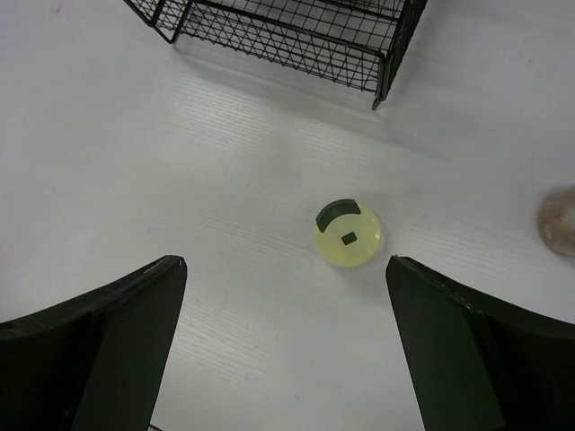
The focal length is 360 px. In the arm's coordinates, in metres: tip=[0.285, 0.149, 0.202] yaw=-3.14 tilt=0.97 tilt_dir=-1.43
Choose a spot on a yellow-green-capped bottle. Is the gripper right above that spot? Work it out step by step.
Yellow-green-capped bottle: pixel (349, 235)
Where the gripper would land: (330, 254)
Offset right in the image ≈ 0.023 m
Offset up in the image ≈ 0.015 m
Image right, in the arm's axes = (cos(yaw), sin(yaw)) = (cos(-3.14), sin(-3.14)) = (-1.000, -0.002)
Image up, in the arm's axes = (-sin(yaw), cos(yaw)) = (0.002, -1.000)
Move = offset right × image right + offset up × image up = 0.023 × (-1.000, -0.002) + 0.015 × (0.002, -1.000) = (-0.023, -0.015) m
New position = tip + move = (0.285, 0.149) + (-0.023, -0.015) = (0.262, 0.134) m
Distance to move = √((-0.023)² + (-0.015)²) = 0.027 m
Lined up (within 0.02 m)? 0.027 ≥ 0.02, so no
